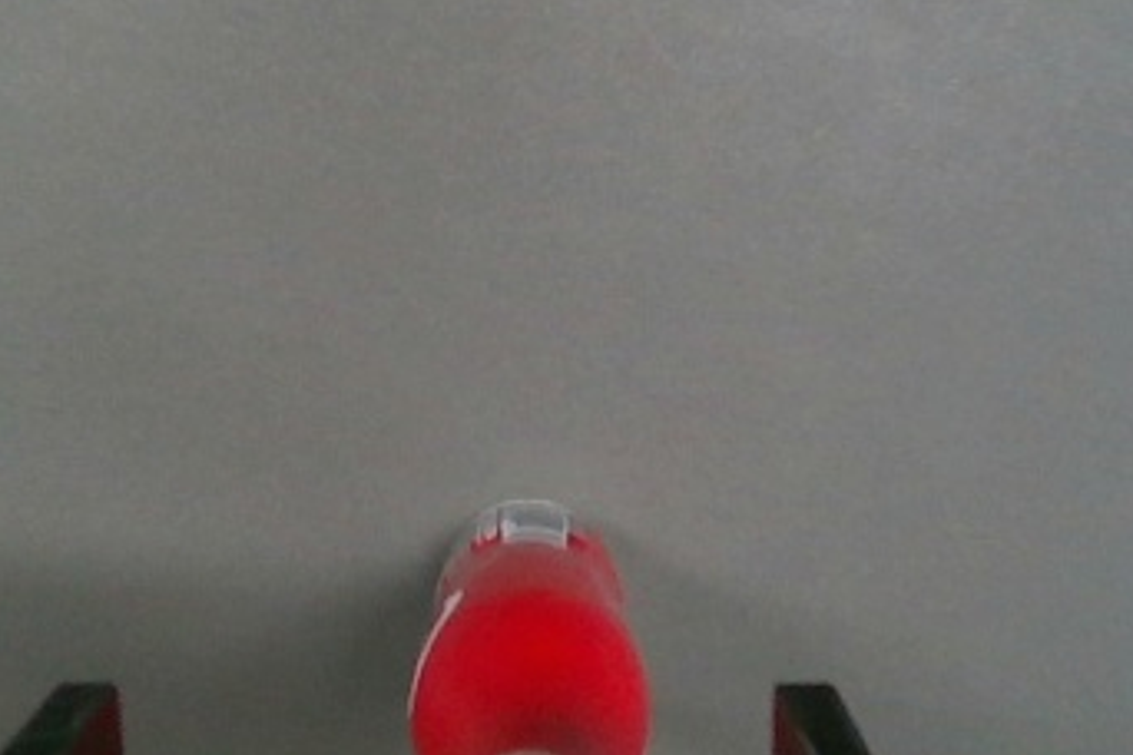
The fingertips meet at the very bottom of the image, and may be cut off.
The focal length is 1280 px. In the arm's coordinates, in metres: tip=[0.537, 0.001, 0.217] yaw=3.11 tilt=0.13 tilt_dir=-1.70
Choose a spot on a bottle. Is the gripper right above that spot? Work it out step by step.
Bottle: pixel (531, 697)
Spot straight below the gripper: (476, 461)
Gap right in the picture ~ 0.014 m
Gap up in the picture ~ -0.026 m
Picture right, in the arm's axes = (cos(yaw), sin(yaw)) = (cos(3.11), sin(3.11)) = (-1.000, 0.032)
Picture up, in the arm's axes = (-sin(yaw), cos(yaw)) = (-0.032, -1.000)
Move = gap right * picture right + gap up * picture up = 0.014 * (-1.000, 0.032) + (-0.026) * (-0.032, -1.000) = (-0.013, 0.026) m
Goal = tip + move = (0.537, 0.001) + (-0.013, 0.026) = (0.524, 0.027) m
Length of the move = sqrt((-0.013)**2 + 0.026**2) = 0.029 m
Lined up (within 0.02 m)? 0.029 >= 0.02, so no
